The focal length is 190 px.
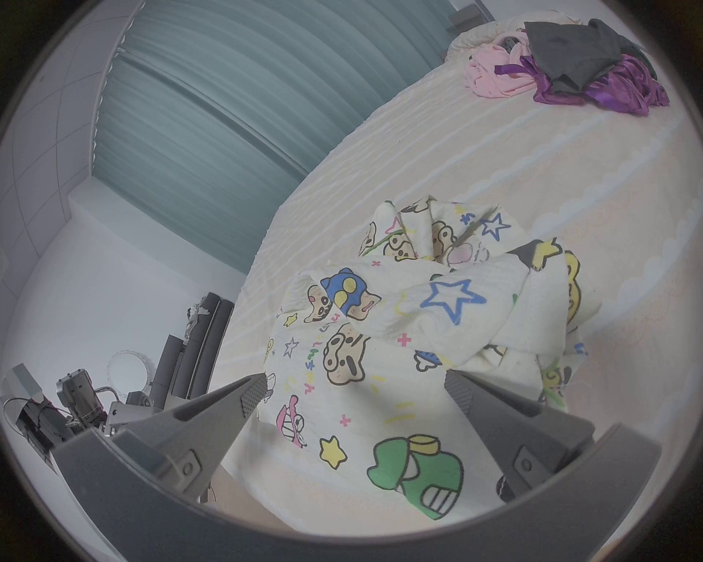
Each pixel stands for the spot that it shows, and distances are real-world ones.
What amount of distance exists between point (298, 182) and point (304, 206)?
3.149ft

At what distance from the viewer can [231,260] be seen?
2101 mm

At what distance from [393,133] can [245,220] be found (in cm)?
172.2

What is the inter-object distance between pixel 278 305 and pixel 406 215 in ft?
1.031

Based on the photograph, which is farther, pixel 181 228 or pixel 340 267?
pixel 181 228

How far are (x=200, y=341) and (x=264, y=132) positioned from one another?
6.587 feet

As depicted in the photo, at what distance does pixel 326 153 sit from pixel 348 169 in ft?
3.335

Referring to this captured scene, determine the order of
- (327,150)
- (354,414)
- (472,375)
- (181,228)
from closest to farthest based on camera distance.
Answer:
(472,375)
(354,414)
(327,150)
(181,228)

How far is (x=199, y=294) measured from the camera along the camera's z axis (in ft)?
6.245

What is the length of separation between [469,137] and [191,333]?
2.415 meters

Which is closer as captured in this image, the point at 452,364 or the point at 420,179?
the point at 452,364

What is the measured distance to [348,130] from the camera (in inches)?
45.25

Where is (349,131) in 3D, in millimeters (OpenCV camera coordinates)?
(-14, -1086, 1157)

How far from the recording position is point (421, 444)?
7.0 centimetres

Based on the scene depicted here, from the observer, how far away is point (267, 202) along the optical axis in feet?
5.124

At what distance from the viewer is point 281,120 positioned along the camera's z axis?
1.061m

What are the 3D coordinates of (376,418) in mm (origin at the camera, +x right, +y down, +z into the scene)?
(14, 76, 91)

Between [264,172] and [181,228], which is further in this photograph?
[181,228]

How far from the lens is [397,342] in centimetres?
11.1

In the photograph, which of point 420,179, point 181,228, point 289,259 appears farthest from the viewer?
point 181,228

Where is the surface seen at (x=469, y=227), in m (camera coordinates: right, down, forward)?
(0.097, -0.044, 0.137)

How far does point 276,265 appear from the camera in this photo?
543 millimetres

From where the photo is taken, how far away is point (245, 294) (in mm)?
731
